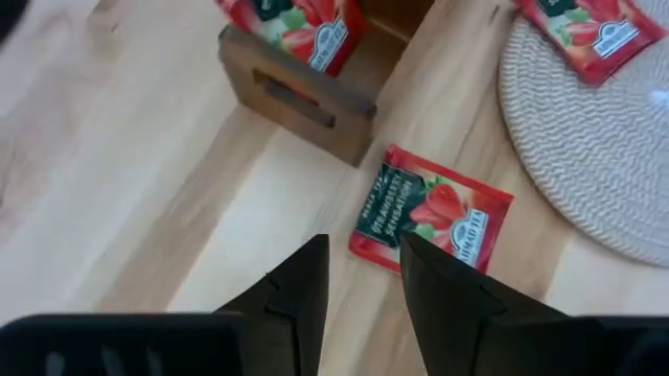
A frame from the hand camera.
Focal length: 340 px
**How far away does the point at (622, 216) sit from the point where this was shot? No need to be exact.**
It's roughly 0.19 metres from the lens.

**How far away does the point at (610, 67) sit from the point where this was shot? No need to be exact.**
It's roughly 0.20 metres from the lens.

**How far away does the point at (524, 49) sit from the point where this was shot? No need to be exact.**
It's roughly 0.21 metres from the lens.

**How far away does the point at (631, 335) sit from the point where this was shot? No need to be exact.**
It's roughly 0.03 metres from the lens.

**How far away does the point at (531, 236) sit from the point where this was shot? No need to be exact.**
It's roughly 0.19 metres from the lens.

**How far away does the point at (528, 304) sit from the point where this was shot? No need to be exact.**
It's roughly 0.06 metres from the lens.

